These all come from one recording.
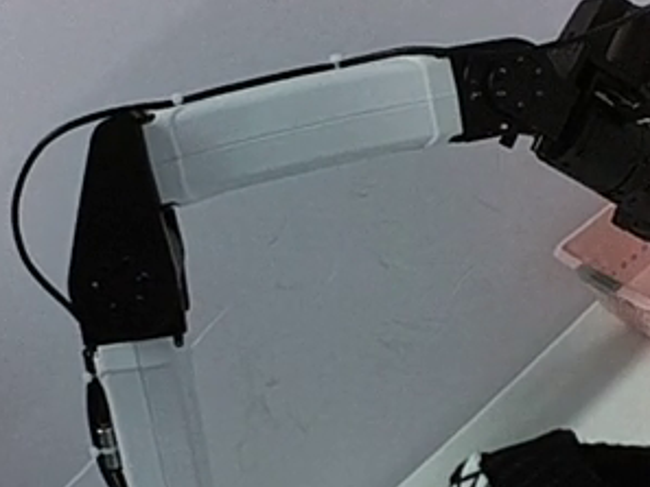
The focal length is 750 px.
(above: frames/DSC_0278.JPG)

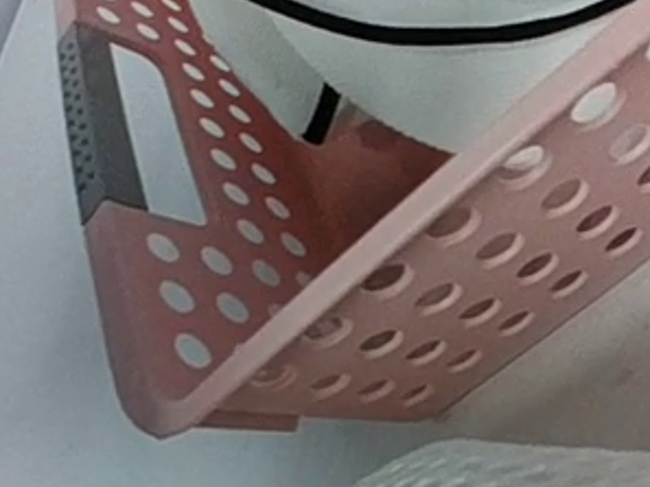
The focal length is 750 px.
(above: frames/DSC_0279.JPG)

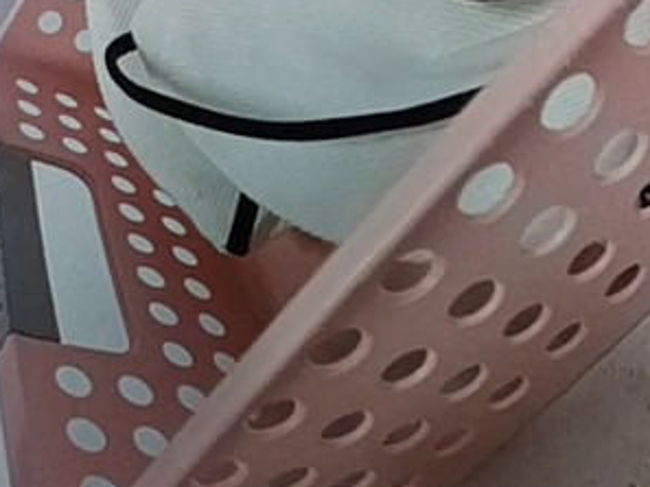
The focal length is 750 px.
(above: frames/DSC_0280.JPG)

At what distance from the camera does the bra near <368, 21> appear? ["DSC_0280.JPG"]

6.9 in

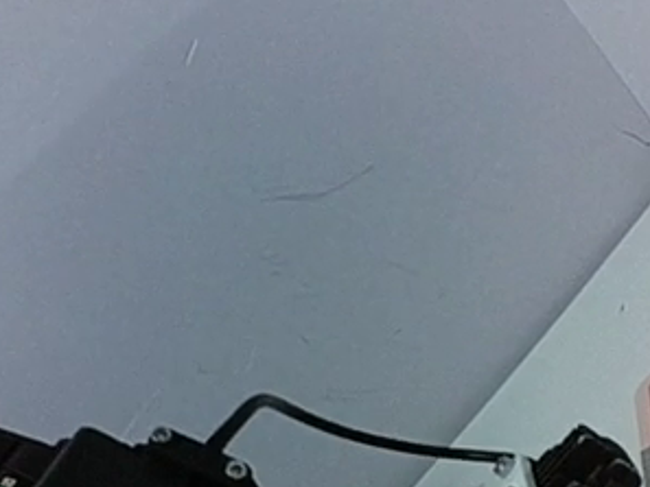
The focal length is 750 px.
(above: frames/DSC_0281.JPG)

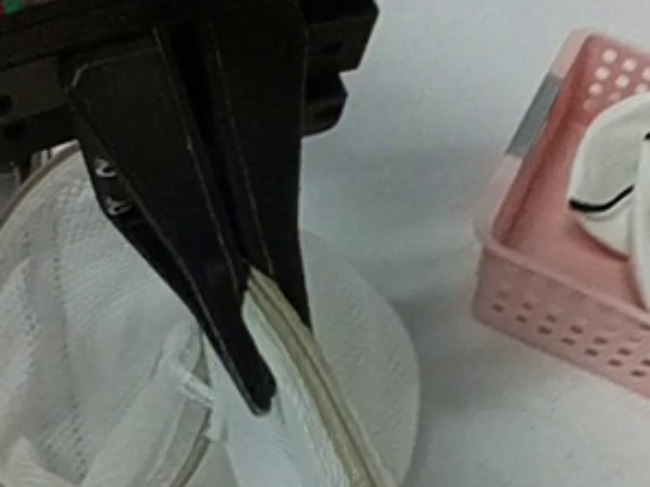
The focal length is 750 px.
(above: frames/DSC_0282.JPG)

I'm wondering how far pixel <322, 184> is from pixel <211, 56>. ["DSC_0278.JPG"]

6.2 in

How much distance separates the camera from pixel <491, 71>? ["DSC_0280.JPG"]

6.0 in

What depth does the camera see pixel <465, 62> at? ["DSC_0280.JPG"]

6.3 in

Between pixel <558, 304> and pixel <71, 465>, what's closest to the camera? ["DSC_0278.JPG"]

pixel <71, 465>

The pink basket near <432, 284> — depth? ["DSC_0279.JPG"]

5.1 in

